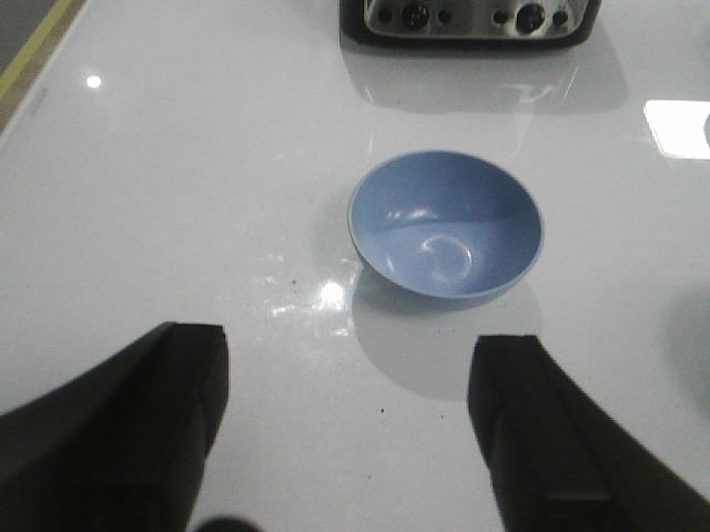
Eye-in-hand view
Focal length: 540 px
1. Between pixel column 445, row 270 and pixel column 287, row 169, what's closest to the camera?
pixel column 445, row 270
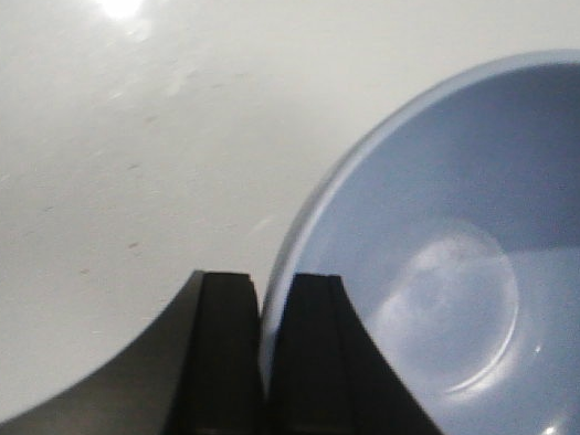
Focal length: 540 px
2. Between pixel column 464, row 10 and pixel column 493, row 169, what's closest to the camera?
pixel column 493, row 169
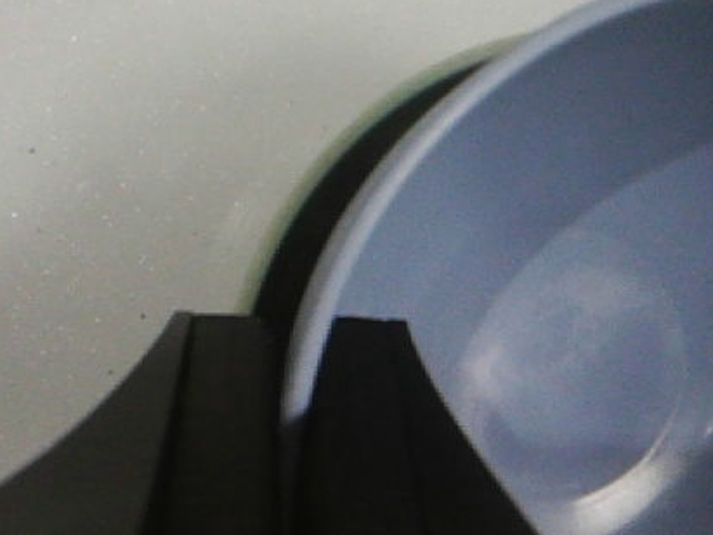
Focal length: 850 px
3. Between pixel column 701, row 188 and pixel column 292, row 188, what's closest to the camera?
pixel column 701, row 188
